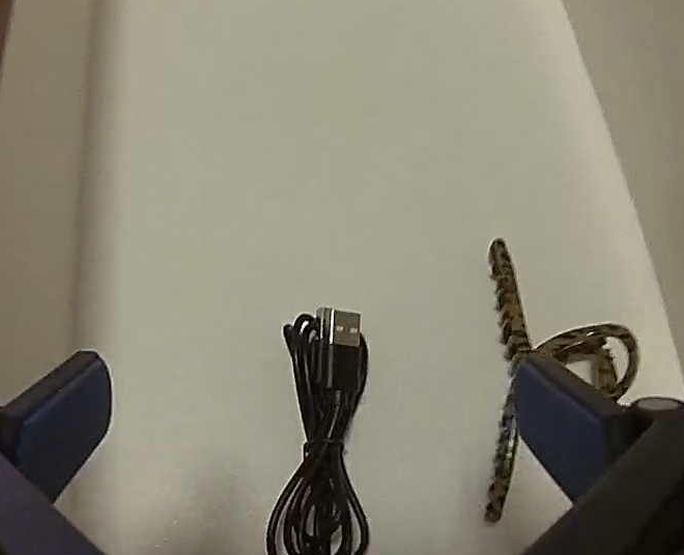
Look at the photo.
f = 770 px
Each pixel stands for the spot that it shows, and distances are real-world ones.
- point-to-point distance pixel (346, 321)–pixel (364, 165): 8.3 cm
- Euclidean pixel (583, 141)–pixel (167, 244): 19.2 cm
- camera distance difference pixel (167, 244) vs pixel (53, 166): 4.3 cm
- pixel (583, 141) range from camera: 34.2 cm
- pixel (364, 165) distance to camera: 33.4 cm
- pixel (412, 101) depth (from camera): 34.8 cm
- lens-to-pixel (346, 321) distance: 28.4 cm
